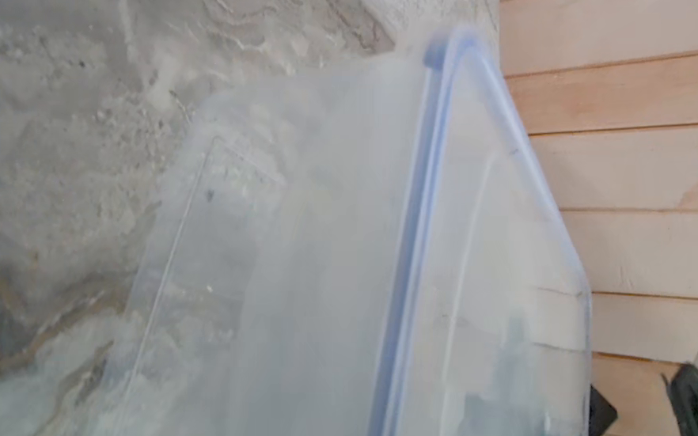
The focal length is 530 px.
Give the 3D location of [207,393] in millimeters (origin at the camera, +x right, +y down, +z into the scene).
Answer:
(-46, 52, 173)

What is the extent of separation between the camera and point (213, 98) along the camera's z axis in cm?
17.0

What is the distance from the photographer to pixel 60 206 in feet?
0.419

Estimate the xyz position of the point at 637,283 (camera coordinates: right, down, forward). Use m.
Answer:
(0.246, 0.050, 0.481)

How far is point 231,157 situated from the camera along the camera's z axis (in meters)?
0.178

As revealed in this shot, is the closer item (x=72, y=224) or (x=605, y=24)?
(x=72, y=224)

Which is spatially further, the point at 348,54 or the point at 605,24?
the point at 605,24

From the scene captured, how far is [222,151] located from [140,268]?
4.6cm

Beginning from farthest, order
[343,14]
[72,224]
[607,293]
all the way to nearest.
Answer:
[607,293], [343,14], [72,224]

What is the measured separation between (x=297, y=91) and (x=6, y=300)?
4.92 inches

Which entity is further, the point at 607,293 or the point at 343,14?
the point at 607,293

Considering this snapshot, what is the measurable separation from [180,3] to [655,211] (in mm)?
444

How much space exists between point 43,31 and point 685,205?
487 mm

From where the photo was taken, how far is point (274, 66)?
0.643 feet

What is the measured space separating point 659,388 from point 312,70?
424 millimetres

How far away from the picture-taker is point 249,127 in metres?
0.185

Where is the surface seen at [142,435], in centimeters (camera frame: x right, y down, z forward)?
(-5.9, 5.7, 15.2)

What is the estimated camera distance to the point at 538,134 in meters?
0.508

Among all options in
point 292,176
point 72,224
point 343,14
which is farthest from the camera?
point 343,14

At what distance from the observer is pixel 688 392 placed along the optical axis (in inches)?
10.14

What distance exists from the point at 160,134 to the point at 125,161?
0.046 feet

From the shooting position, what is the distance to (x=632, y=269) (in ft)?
1.580

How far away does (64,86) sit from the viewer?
0.127 metres
